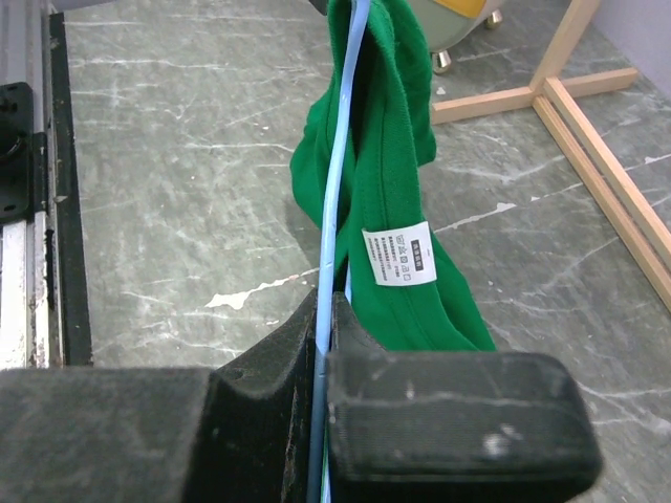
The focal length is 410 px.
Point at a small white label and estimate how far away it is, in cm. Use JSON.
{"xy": [398, 255], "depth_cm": 19.5}
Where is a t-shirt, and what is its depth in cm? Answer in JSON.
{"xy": [388, 157], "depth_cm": 17.1}
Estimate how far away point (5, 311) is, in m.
0.370
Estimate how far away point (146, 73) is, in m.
0.520
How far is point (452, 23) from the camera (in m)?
0.447
